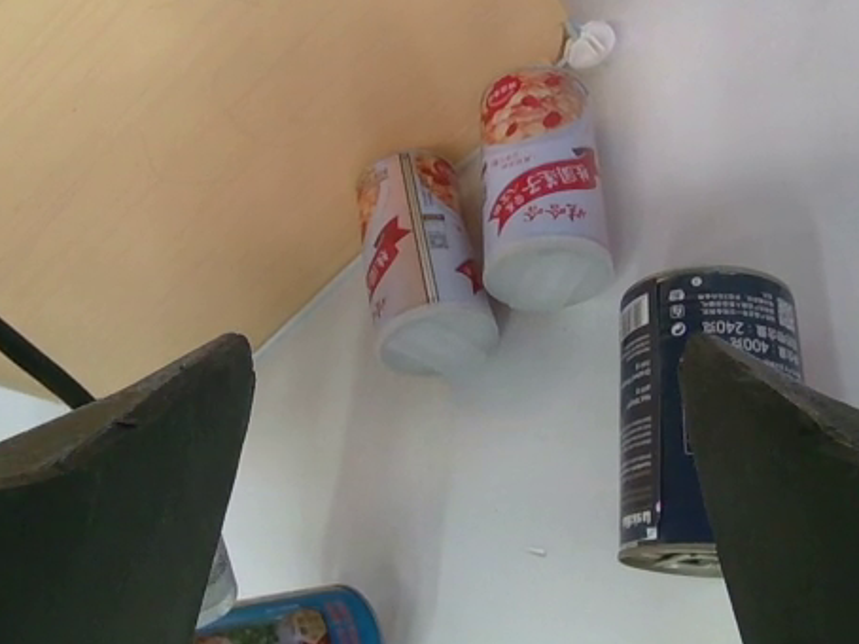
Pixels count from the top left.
Prompt: Reading the scene left to right like a line of text, which comes first, the red-white can located at (x=545, y=213) or the dark can located at (x=742, y=307)?
A) the dark can B) the red-white can
Response: B

Prompt: Hauling the red-white can located at (x=545, y=213) over to the dark can located at (x=742, y=307), which side of the red-white can located at (x=545, y=213) is the trailing side, right or left?
A) right B) left
Response: B

